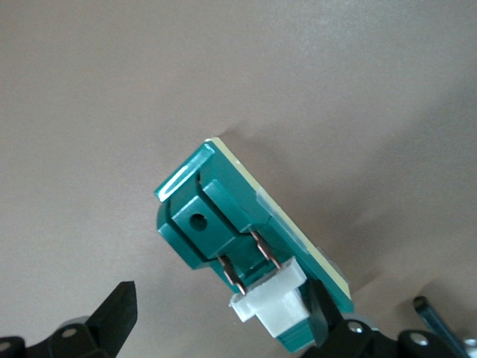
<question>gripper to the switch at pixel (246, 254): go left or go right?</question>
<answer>right</answer>
